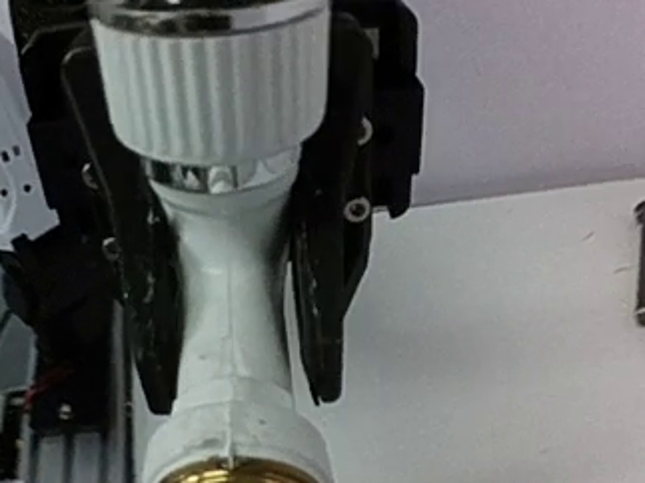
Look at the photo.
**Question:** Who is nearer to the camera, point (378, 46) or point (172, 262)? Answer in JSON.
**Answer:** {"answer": "point (172, 262)"}

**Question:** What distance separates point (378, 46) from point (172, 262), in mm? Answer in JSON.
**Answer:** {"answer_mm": 86}

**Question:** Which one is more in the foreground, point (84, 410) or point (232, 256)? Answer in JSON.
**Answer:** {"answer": "point (232, 256)"}

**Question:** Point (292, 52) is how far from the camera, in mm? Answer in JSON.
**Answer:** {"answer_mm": 97}

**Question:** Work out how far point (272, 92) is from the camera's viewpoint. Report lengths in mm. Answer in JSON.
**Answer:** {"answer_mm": 99}

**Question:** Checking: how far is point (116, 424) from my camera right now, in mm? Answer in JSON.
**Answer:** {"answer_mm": 543}

